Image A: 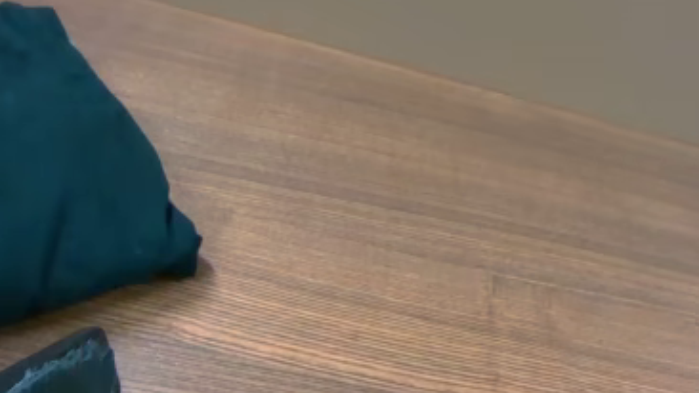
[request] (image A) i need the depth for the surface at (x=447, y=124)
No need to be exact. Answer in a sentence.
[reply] The camera is separated from the surface at (x=447, y=124) by 0.53 meters.
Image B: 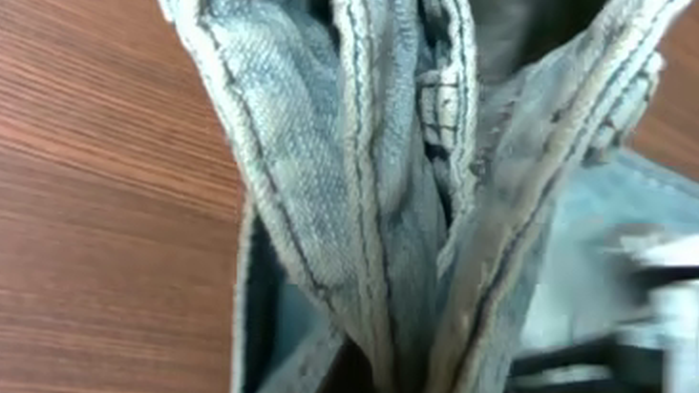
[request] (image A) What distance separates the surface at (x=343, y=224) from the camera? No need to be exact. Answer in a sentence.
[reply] The range from the camera to the surface at (x=343, y=224) is 0.39 meters.
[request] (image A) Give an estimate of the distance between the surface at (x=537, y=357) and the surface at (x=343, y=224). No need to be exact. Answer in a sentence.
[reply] The vector from the surface at (x=537, y=357) to the surface at (x=343, y=224) has a length of 0.14 meters.
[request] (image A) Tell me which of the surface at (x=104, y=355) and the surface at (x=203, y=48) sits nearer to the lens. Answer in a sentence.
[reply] Of the surface at (x=104, y=355) and the surface at (x=203, y=48), nearest the camera position is the surface at (x=104, y=355).
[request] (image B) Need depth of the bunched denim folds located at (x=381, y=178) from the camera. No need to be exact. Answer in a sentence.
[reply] The distance between the lens and the bunched denim folds located at (x=381, y=178) is 0.08 meters.
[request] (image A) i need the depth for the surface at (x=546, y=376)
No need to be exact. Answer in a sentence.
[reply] The surface at (x=546, y=376) appears at a camera distance of 0.33 meters.
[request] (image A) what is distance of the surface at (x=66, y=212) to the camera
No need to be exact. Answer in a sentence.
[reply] Relative to the camera, the surface at (x=66, y=212) sits at a depth of 0.28 meters.
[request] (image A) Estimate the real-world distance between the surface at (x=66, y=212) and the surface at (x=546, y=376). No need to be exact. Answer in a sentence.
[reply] A string stretched from the surface at (x=66, y=212) to the surface at (x=546, y=376) would measure 0.25 meters.
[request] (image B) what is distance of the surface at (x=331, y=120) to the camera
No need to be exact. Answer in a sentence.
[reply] Relative to the camera, the surface at (x=331, y=120) sits at a depth of 0.08 meters.
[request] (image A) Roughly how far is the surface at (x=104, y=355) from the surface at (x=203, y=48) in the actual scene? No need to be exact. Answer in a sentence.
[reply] Between the surface at (x=104, y=355) and the surface at (x=203, y=48), the distance is 0.48 meters.
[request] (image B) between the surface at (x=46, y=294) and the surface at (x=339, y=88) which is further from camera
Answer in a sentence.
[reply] Between the surface at (x=46, y=294) and the surface at (x=339, y=88), the object deeper in the scene is the surface at (x=46, y=294).
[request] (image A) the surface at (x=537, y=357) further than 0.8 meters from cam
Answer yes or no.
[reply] no
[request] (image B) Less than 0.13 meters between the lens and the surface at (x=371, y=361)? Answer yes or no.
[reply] yes
